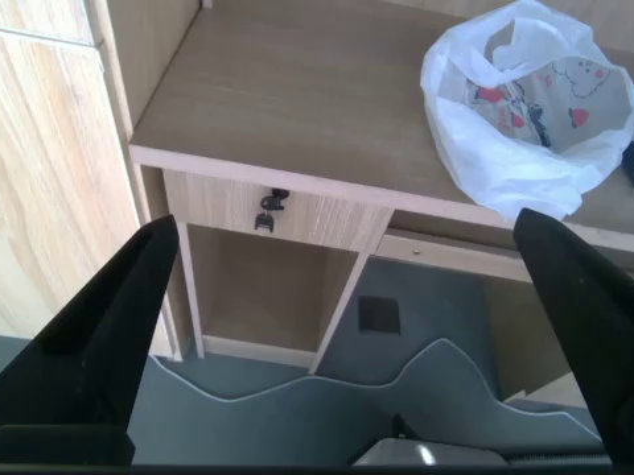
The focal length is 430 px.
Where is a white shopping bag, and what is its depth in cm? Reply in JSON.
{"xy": [531, 100], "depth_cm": 63.9}
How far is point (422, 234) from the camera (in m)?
0.595
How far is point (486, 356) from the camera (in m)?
1.174
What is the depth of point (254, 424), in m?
1.007
